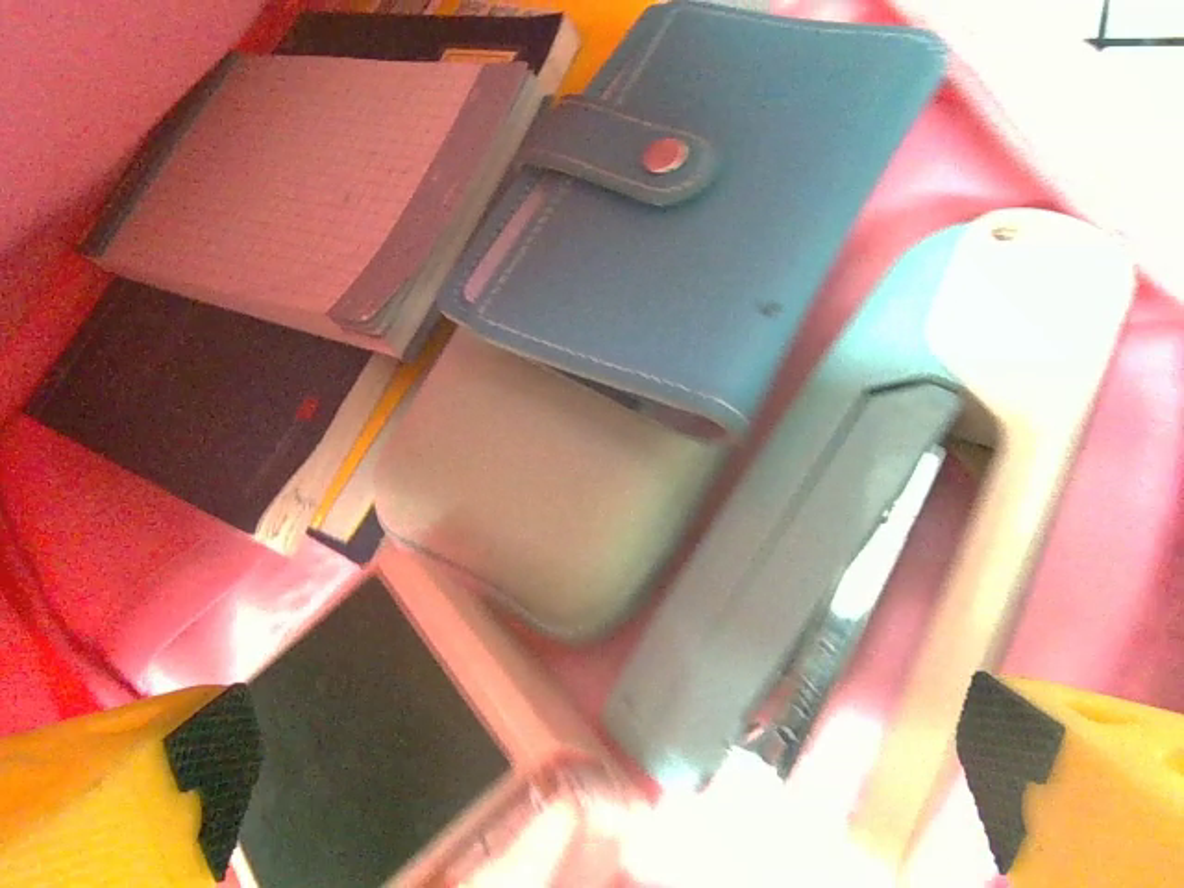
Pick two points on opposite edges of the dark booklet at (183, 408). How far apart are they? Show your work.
Actual size ≈ 5.6 cm
Opposite edges: (146, 479), (235, 313)
Size in pixels = sqrt((235 - 146)^2 + (479 - 313)^2) = 188 px
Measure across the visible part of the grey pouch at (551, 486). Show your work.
Actual size ≈ 7.4 cm
Opposite edges: (409, 401), (663, 553)
Size in pixels = sqrt((663 - 409)^2 + (553 - 401)^2) = 296 px
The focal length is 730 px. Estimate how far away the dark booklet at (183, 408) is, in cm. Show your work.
Depth = focal length * actual size / size in pixels = 730 * 5.6 / 188 = 21.7 cm
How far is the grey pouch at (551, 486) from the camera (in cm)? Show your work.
Depth = focal length * actual size / size in pixels = 730 * 7.4 / 296 = 18.2 cm
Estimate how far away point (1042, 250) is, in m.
0.156
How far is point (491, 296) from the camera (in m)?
0.166
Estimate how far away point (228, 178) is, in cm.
23.3
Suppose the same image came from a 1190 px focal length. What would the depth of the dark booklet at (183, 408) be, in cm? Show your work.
Depth = focal length * actual size / size in pixels = 1190 * 5.6 / 188 = 35.4 cm
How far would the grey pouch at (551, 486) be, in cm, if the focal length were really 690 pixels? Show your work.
Depth = focal length * actual size / size in pixels = 690 * 7.4 / 296 = 17.2 cm
